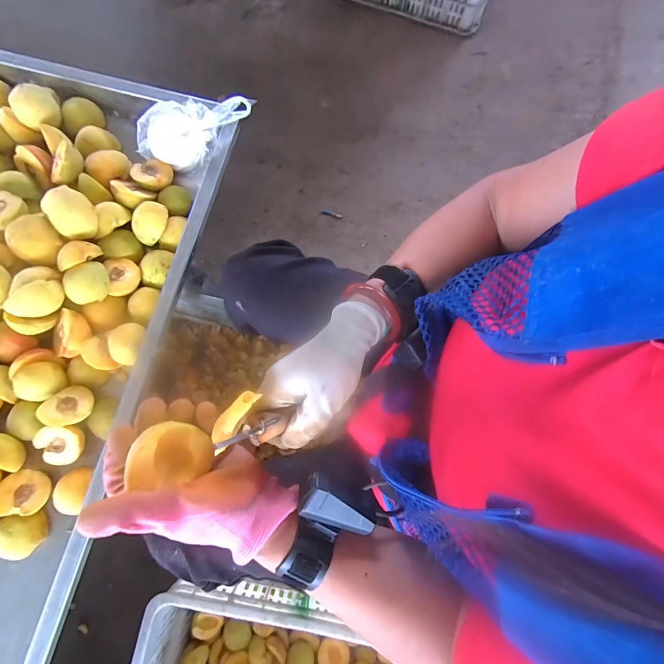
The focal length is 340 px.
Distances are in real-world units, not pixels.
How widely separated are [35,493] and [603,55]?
2018 mm

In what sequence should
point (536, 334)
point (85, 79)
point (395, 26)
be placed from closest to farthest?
point (536, 334), point (85, 79), point (395, 26)

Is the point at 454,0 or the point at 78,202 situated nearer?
the point at 78,202

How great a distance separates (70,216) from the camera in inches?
18.83

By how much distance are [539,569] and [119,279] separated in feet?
1.862

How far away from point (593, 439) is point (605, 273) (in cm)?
9.0

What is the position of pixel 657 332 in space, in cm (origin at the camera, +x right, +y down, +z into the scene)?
(15.2, 0.0, 16.0)

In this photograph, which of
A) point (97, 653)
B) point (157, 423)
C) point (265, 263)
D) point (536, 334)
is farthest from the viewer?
point (97, 653)

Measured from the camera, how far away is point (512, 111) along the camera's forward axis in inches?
45.83

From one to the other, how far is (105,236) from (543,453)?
0.602 m

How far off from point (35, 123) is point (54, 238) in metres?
0.225

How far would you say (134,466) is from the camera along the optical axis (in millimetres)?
245

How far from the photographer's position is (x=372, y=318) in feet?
0.984

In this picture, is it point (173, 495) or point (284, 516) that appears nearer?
point (173, 495)

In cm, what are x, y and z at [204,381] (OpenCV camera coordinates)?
(-33.2, 12.8, 88.5)

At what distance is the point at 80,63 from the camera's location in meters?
1.608

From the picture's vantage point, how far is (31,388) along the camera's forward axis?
18.55 inches

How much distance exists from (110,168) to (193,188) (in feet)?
0.411

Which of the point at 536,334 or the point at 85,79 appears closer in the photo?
the point at 536,334

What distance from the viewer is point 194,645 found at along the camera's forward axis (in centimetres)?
73.5

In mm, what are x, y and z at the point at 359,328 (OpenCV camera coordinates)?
(24, -3, 298)

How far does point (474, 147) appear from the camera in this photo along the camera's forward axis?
3.471 feet

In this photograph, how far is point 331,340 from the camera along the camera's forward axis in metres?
0.288
